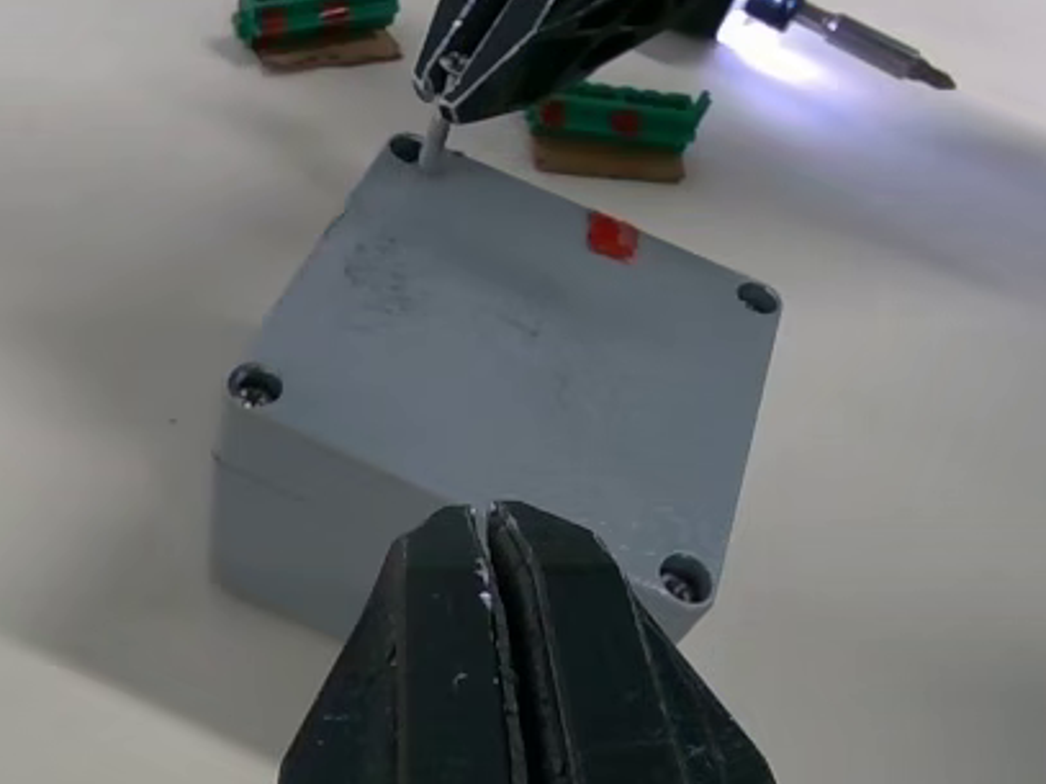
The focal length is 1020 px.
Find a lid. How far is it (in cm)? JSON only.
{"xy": [528, 317], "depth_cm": 15.4}
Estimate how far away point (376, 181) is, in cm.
15.9
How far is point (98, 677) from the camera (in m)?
0.160
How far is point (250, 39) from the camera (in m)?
0.262
